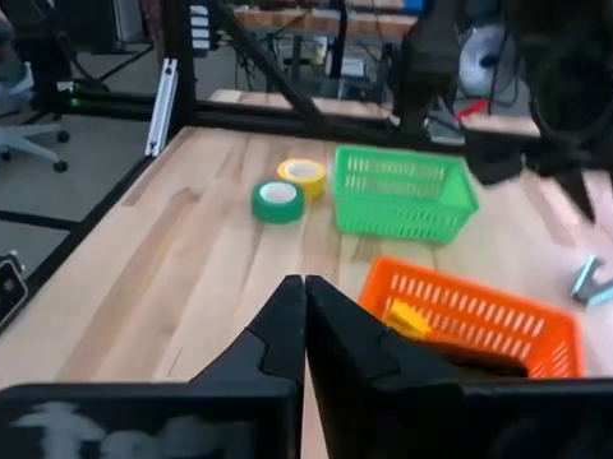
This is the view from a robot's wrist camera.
Input: I need to know which is nearer the camera, pixel (446, 142) or pixel (540, 417).
Output: pixel (540, 417)
Input: What is the distance between pixel (446, 142) and pixel (557, 160), measured point to point?
Output: about 30.8 centimeters
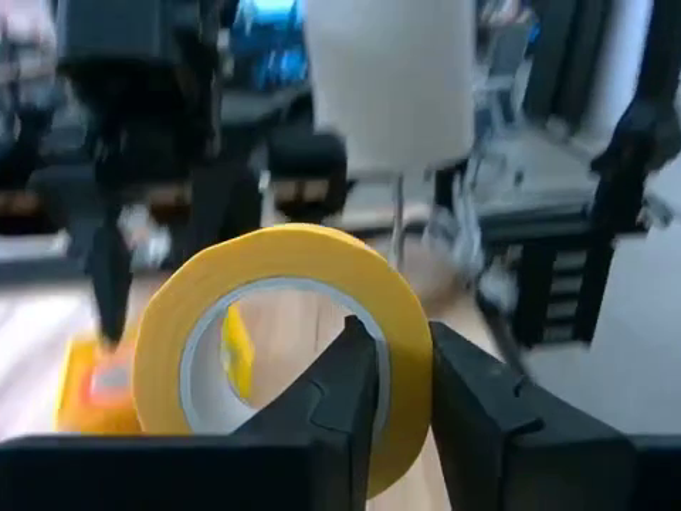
Input: I need to know which is nearer the camera, pixel (322, 67) or pixel (27, 281).
Output: pixel (322, 67)
Input: What is the distance between pixel (159, 315) and pixel (27, 281), measured point to point?
Output: about 68.1 centimeters
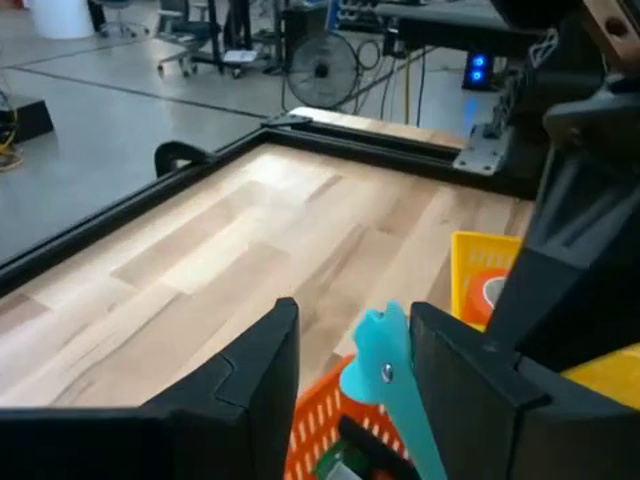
Input: I need to know which is nearer the camera, pixel (508, 295) or pixel (22, 62).
Output: pixel (508, 295)
Input: What is the distance between pixel (508, 295) and pixel (571, 336), measured point to point?
Output: about 1.8 centimeters
